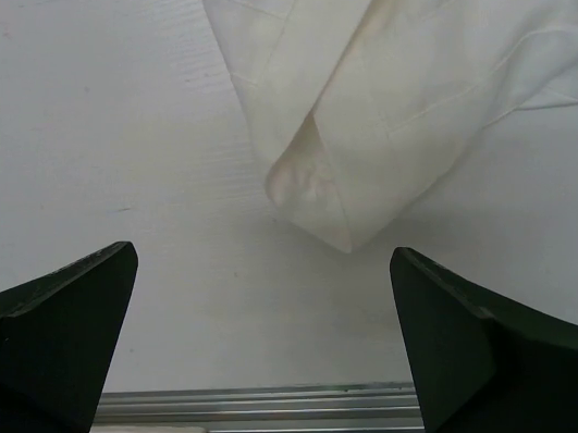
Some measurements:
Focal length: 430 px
At what distance from the camera does the surface at (347, 422) appear? Answer in centimeters.
Answer:
33.5 cm
what is distance of the clothing at (389, 83) to the camera
Answer in centimeters.
Answer:
21.7 cm
How far off is the surface at (568, 202) from whoever took this picture? Answer in centimeters.
Answer:
25.1 cm
What's the depth to the surface at (70, 397)? Answer in centimeters.
Answer:
10.4 cm
Which object lies further away from the lens, the surface at (110, 78) or the surface at (19, 234)?
Answer:
The surface at (19, 234)
